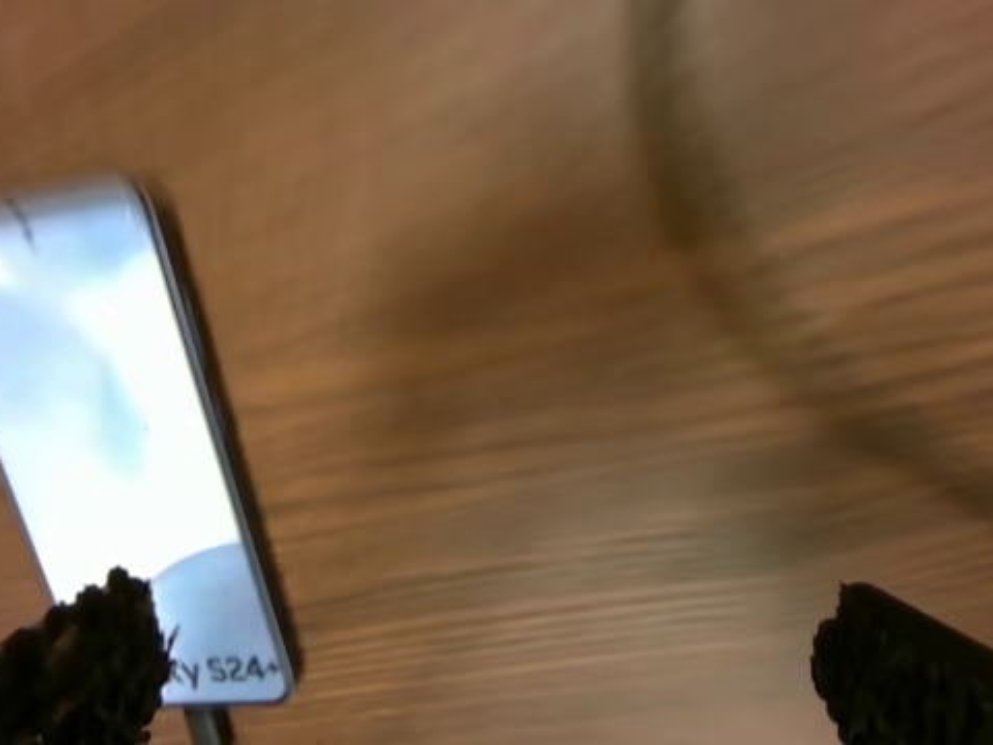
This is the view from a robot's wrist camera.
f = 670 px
I need to move sideways to line up with the phone at (52, 280), and the move is 0.127 metres to the left.
In the gripper's frame, the phone at (52, 280)'s up/down displacement from the approach line is 0.017 metres up.
